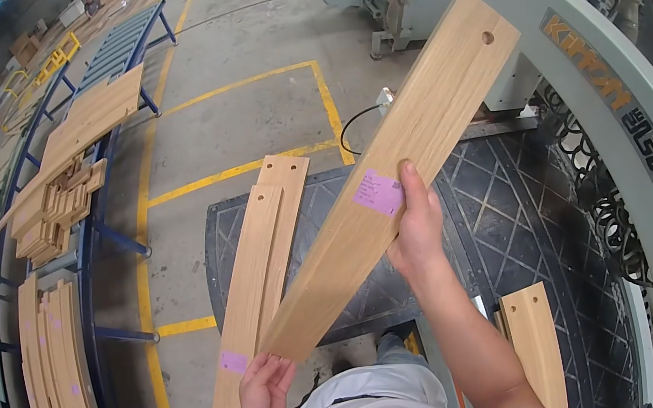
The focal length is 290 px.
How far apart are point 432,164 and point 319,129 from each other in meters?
1.597

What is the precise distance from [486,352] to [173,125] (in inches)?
89.96

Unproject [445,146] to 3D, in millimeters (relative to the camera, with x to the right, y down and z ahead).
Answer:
(120, -60, 277)

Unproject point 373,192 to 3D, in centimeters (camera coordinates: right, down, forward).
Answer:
(4.9, -1.2, 30.2)

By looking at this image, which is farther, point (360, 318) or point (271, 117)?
point (271, 117)

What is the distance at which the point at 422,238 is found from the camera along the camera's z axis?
28.4cm

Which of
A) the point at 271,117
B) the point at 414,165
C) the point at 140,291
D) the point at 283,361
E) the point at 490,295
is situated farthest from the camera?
the point at 271,117

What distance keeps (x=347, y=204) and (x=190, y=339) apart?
4.679ft

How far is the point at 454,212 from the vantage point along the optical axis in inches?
25.51

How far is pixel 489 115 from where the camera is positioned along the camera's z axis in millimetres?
773

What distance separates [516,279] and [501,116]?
1.720ft

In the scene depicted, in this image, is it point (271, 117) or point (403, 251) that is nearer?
point (403, 251)

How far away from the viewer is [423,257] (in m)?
0.288

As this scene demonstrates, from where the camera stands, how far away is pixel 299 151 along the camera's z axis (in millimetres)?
1733

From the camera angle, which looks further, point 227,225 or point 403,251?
point 227,225

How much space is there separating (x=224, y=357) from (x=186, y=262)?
110.9 cm

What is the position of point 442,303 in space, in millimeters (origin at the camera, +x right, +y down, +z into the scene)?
(130, 110, 294)

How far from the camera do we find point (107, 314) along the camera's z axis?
1493mm

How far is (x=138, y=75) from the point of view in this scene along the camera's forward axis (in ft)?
4.567

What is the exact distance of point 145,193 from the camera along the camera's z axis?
173.0cm

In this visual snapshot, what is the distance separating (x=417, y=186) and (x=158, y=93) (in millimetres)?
2704

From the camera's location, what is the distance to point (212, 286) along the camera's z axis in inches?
24.81

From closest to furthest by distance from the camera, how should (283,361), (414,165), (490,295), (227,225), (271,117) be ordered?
(414,165) < (283,361) < (490,295) < (227,225) < (271,117)
